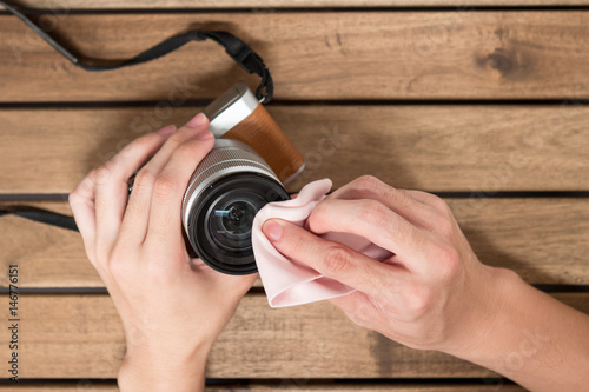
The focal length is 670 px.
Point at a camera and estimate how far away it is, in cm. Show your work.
Pixel: (236, 181)
Edges: (214, 268), (255, 97)
Apparent span = √((255 − 214)² + (268 − 97)²) = 176 px
True span ≈ 11.3 cm
Distance = focal length × true span / apparent span = 670 × 11.3 / 176 = 43.0 cm
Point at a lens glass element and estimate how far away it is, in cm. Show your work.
Pixel: (233, 219)
Edges: (222, 247), (246, 192)
Apparent span = √((246 − 222)² + (247 − 192)²) = 60 px
True span ≈ 3.9 cm
Distance = focal length × true span / apparent span = 670 × 3.9 / 60 = 43.5 cm
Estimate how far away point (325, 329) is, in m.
0.542
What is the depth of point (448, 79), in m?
0.537
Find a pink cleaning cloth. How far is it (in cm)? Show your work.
Pixel: (296, 273)
Edges: (293, 305), (309, 184)
Apparent span = √((309 − 293)² + (305 − 184)²) = 122 px
True span ≈ 7.5 cm
Distance = focal length × true span / apparent span = 670 × 7.5 / 122 = 41.2 cm
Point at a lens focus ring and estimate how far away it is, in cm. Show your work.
Pixel: (220, 168)
Edges: (183, 201), (252, 150)
Apparent span = √((252 − 183)² + (201 − 150)²) = 86 px
True span ≈ 5.5 cm
Distance = focal length × true span / apparent span = 670 × 5.5 / 86 = 42.8 cm
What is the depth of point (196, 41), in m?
0.531
